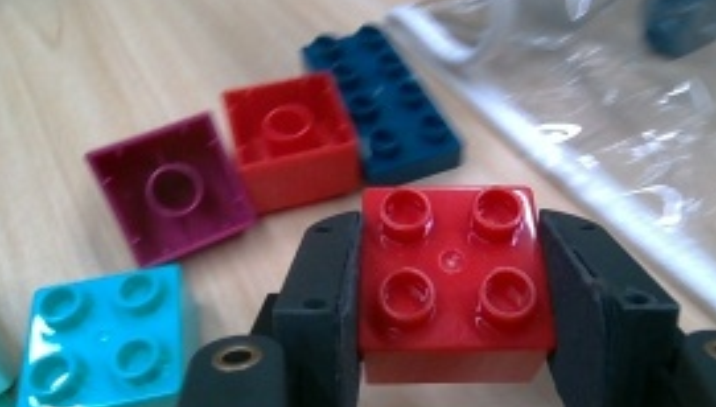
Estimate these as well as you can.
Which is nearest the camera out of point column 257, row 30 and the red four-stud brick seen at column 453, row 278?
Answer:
The red four-stud brick seen at column 453, row 278
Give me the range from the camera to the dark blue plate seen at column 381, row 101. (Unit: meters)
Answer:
0.182 m
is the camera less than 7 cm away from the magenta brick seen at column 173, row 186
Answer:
No
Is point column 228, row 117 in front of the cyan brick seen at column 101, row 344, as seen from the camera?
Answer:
No
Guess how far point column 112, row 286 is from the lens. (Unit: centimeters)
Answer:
13.4 cm
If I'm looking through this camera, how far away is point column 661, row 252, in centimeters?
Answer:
15.2 cm
